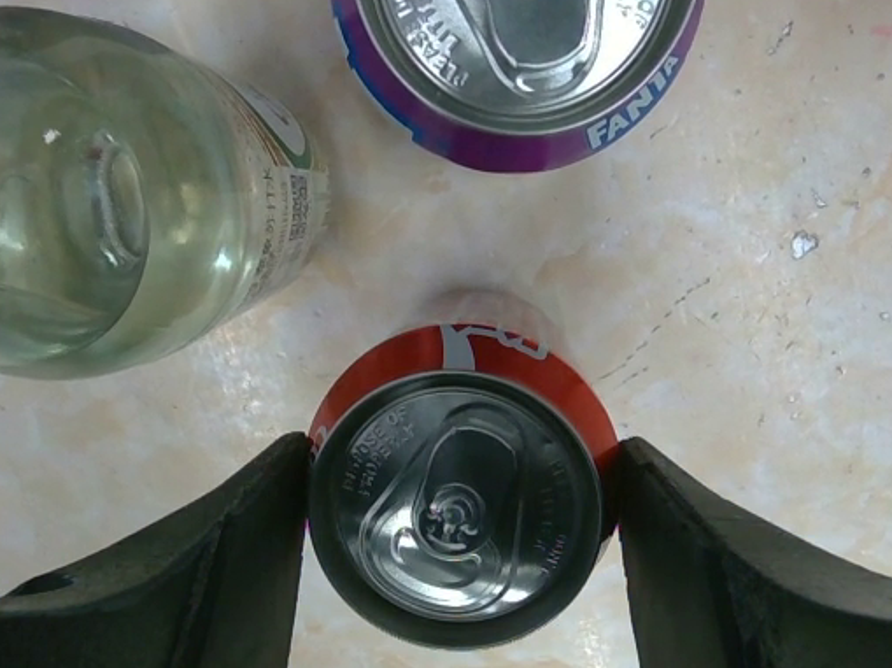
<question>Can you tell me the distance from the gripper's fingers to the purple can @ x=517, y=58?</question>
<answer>It measures 0.080 meters.</answer>
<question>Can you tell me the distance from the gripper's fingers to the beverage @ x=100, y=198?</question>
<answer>It measures 0.086 meters.</answer>
